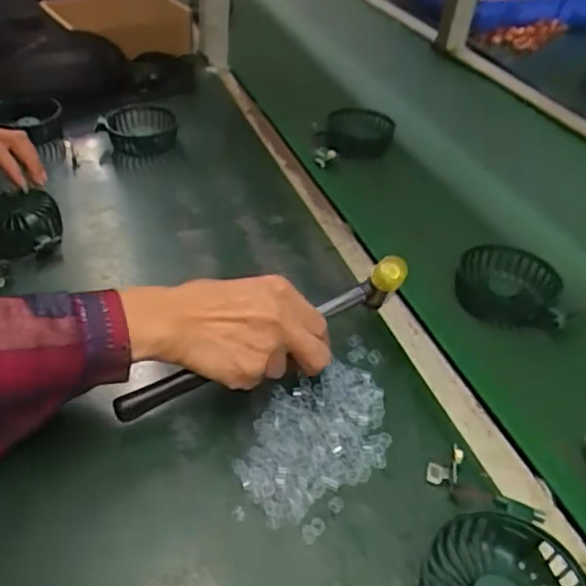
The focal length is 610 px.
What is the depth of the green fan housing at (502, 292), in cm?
56.8
